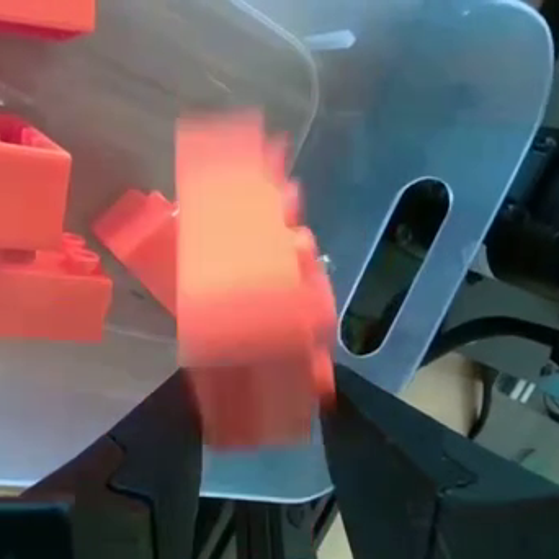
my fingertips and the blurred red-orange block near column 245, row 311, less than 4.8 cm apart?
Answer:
yes
